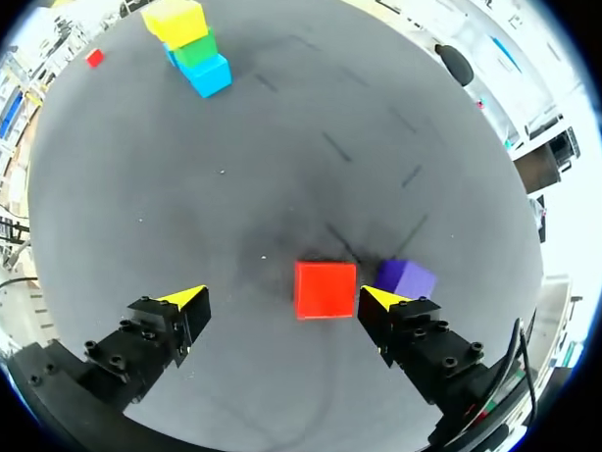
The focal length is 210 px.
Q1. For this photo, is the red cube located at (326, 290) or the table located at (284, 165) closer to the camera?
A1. the red cube

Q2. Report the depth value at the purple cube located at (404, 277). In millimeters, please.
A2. 110 millimeters

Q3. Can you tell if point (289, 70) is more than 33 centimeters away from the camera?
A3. no

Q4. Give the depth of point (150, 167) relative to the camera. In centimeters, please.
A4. 13.0 centimeters

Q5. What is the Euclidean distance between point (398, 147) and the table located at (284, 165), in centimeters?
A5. 10.2 centimeters

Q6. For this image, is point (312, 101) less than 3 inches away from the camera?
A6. no

